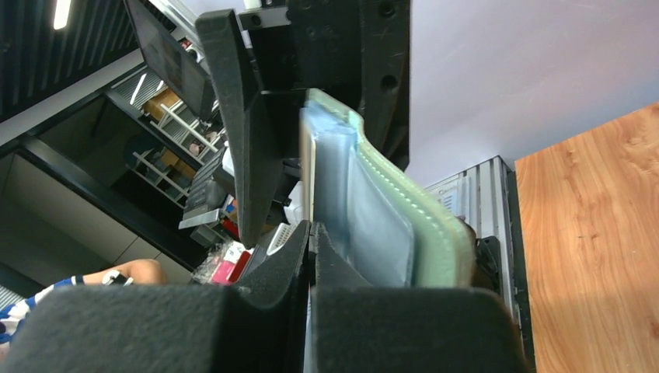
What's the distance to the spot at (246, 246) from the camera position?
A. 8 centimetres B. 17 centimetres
B.
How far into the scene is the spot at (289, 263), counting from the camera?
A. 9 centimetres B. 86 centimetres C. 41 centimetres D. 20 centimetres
A.
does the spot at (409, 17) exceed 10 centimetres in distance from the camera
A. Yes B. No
A.
